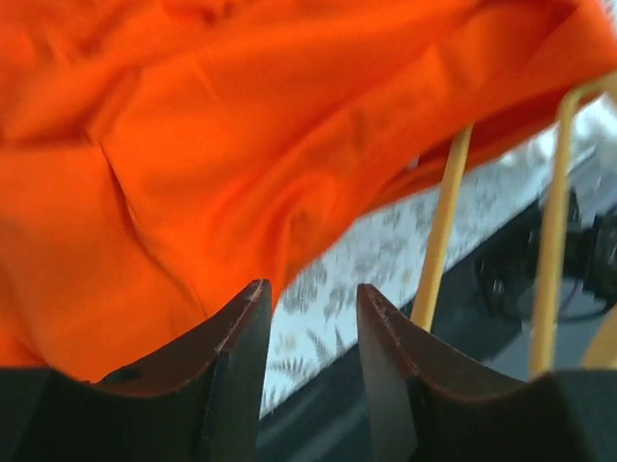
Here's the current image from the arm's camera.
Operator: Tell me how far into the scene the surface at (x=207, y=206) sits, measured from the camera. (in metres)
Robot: Approximately 0.254 m.
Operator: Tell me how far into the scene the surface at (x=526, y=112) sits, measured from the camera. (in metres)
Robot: Approximately 0.243 m.
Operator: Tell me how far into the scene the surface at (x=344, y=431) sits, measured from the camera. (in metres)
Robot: Approximately 0.383 m.
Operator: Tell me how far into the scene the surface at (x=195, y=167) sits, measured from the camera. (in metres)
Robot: Approximately 0.243 m.
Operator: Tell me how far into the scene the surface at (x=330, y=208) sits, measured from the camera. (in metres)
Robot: Approximately 0.276 m.
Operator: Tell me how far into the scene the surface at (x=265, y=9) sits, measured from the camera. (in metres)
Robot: Approximately 0.278 m.
